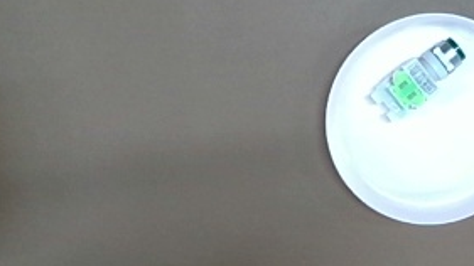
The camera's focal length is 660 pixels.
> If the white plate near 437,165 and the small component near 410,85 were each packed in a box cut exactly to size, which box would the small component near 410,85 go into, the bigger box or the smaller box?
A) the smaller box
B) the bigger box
A
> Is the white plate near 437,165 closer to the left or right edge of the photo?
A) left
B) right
B
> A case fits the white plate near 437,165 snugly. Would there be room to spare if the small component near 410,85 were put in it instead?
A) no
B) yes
B
